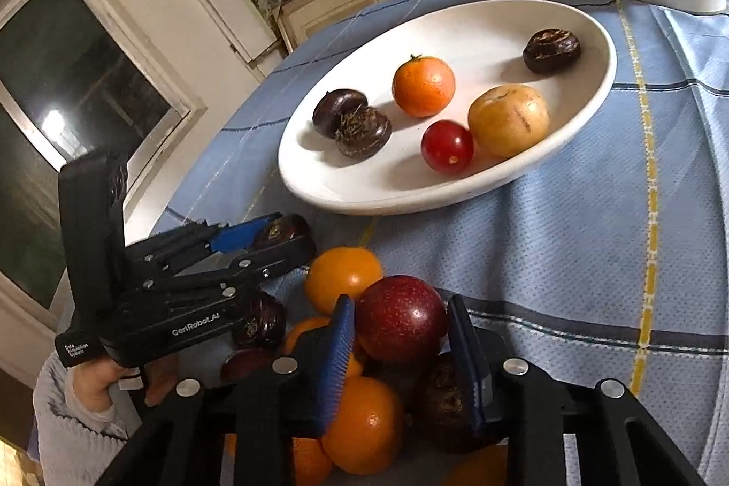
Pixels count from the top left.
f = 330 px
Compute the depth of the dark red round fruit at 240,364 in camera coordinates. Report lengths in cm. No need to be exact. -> I'd say 13 cm.
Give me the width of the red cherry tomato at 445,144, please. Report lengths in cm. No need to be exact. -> Something like 3 cm.
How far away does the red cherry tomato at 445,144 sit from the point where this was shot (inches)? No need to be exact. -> 6 in from the camera.
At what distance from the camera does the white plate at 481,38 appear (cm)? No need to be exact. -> Around 27 cm.
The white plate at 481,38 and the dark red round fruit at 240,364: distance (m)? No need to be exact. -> Close to 0.31 m.
